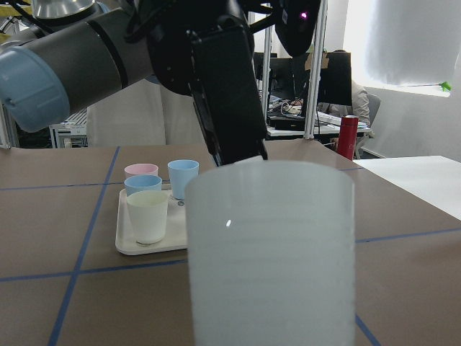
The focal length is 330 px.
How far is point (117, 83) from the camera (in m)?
0.33
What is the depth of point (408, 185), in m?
1.23
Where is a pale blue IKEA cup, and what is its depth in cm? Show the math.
Location: (183, 171)
Endpoints: (183, 159), (183, 199)
Span in pixels = 199 - 159 = 40 px
Real span: about 10.3 cm
Distance = focal length * real span / span in pixels = 330 * 10.3 / 40 = 85.0 cm
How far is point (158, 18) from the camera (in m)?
0.24
